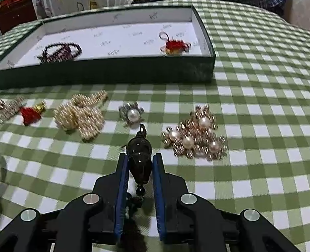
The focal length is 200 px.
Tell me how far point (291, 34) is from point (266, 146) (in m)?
0.344

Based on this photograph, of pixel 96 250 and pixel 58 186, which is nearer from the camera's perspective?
pixel 96 250

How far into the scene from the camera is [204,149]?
161 millimetres

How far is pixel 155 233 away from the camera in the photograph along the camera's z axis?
121 mm

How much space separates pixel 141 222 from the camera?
127 millimetres

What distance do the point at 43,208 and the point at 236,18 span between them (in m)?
0.467

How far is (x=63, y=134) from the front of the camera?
18.5cm

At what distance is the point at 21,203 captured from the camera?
133 mm

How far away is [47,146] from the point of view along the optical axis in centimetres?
17.4

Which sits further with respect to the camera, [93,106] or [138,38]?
[138,38]

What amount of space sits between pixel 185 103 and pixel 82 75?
12.4cm

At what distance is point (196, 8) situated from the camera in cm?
48.1

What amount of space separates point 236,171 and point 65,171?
0.138 m

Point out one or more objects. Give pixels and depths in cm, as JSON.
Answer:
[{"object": "black bead pendant", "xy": [140, 161], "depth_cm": 11.6}]

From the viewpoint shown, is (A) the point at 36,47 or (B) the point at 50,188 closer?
(B) the point at 50,188

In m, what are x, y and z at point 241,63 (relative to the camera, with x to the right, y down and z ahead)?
(0.121, -0.084, 0.255)

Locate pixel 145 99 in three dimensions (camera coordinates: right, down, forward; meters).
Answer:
(-0.010, -0.027, 0.212)

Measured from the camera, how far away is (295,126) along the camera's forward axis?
17.4 cm
